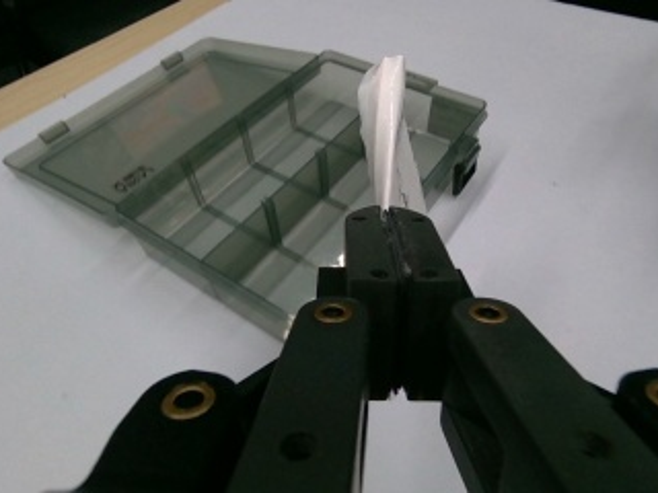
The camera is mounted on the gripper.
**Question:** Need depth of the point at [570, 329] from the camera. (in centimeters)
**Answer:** 22.6 cm

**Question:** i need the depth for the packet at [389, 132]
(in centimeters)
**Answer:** 12.6 cm

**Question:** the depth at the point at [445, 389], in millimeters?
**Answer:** 82 mm

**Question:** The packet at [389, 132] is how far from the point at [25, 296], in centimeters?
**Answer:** 23.8 cm

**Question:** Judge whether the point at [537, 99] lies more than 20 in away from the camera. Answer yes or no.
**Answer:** no

